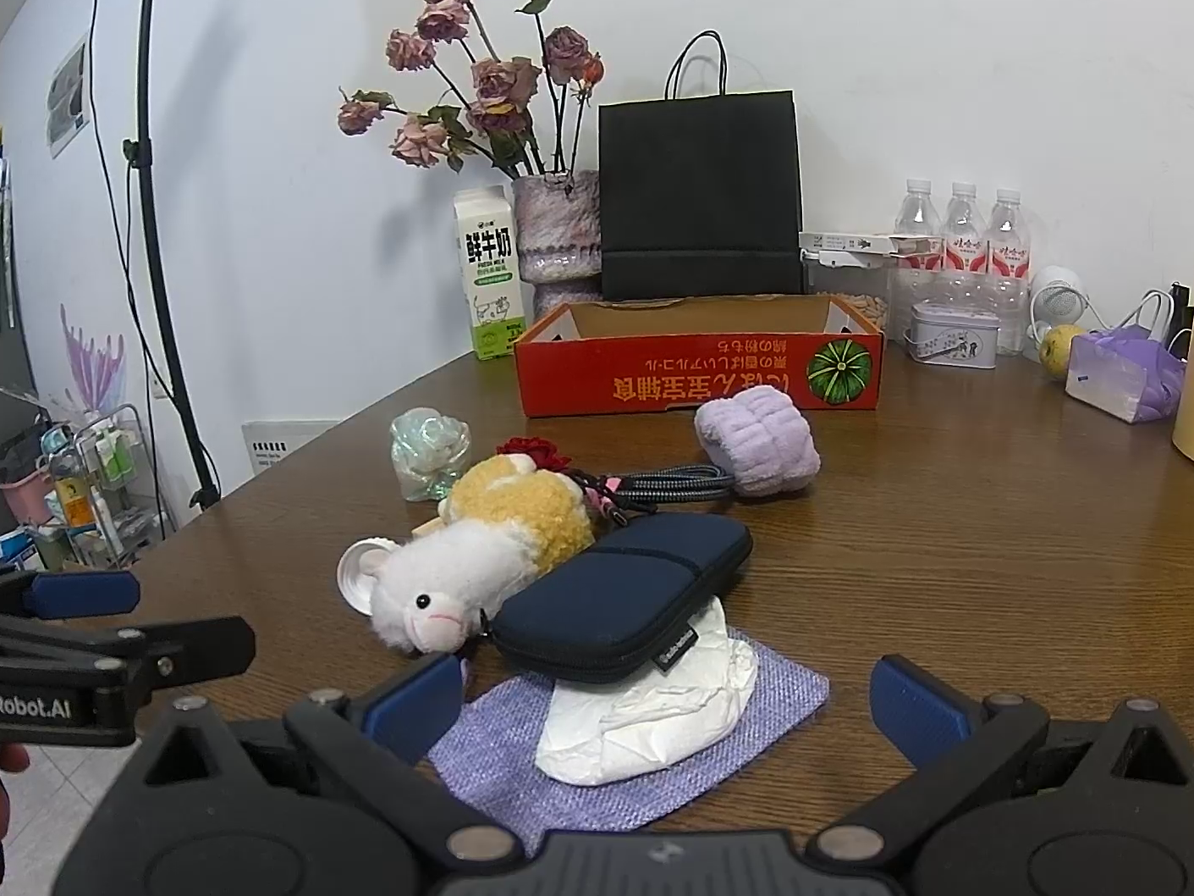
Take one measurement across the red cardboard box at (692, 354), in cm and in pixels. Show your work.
Physical size ≈ 32.0 cm
Edge pixels: (515, 359), (882, 350)
Size in pixels = sqrt((882 - 515)^2 + (359 - 350)^2) = 367 px
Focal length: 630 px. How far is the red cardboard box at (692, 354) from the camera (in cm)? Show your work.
Depth = focal length * physical size / size in pixels = 630 * 32.0 / 367 = 54.9 cm
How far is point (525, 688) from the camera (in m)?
0.247
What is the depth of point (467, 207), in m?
0.720
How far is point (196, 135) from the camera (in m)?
0.900
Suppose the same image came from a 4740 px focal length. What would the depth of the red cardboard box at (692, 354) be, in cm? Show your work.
Depth = focal length * physical size / size in pixels = 4740 * 32.0 / 367 = 413.3 cm
